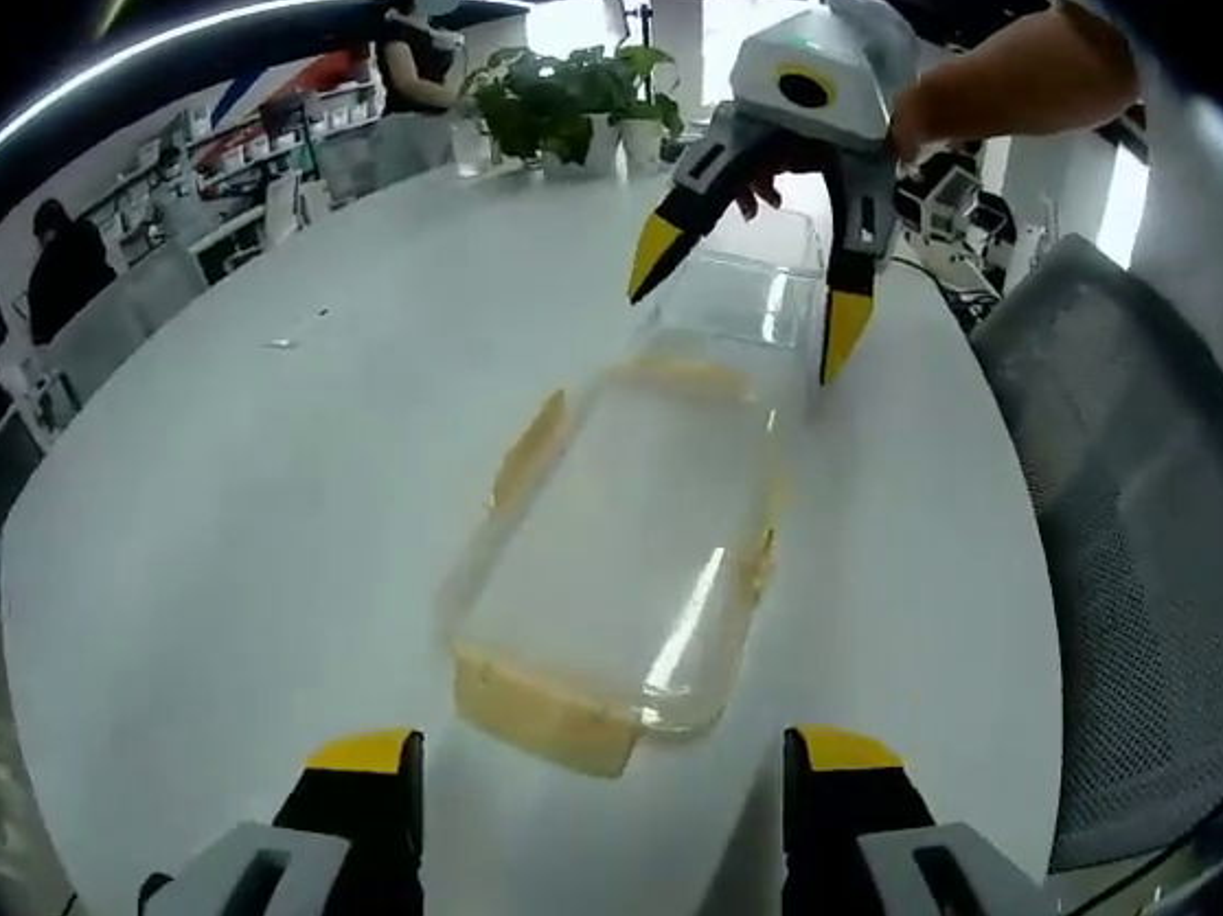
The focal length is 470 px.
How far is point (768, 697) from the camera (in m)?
0.148
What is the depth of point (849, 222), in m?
0.176
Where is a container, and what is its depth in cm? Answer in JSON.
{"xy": [599, 601], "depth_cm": 17.2}
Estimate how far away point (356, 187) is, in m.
1.412
